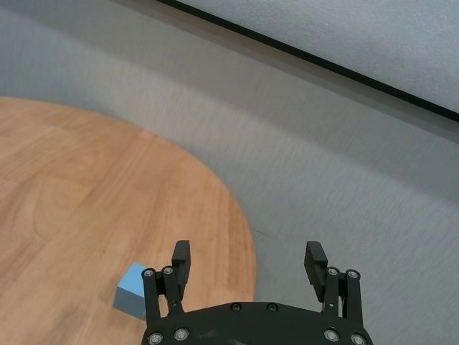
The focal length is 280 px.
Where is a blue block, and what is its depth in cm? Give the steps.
Pixel: (130, 300)
Edge pixels: (129, 314), (130, 267)
Span in the image = sqrt((130 - 129)^2 + (314 - 267)^2) = 47 px
Physical span ≈ 4.1 cm
Depth = focal length * physical span / span in the image = 280 * 4.1 / 47 = 24.4 cm
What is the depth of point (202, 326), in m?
0.10
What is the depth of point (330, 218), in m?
0.57
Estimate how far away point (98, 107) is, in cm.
60.9
